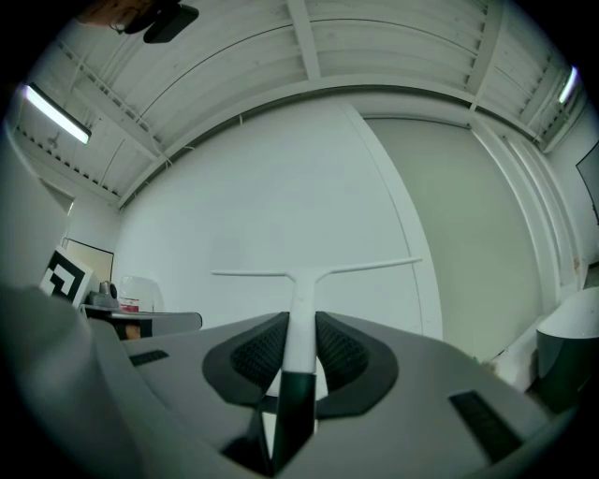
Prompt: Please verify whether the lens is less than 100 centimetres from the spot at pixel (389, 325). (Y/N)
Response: Y.

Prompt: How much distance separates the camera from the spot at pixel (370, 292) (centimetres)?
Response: Estimated at 45.7 centimetres.

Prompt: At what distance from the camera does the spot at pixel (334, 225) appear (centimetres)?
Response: The depth is 56.4 centimetres.

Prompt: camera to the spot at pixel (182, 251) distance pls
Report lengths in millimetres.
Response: Maybe 763 millimetres.

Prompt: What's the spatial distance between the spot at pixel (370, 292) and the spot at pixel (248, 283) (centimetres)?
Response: My estimate is 49.2 centimetres.

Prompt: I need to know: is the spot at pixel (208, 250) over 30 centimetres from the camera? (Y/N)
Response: Y.

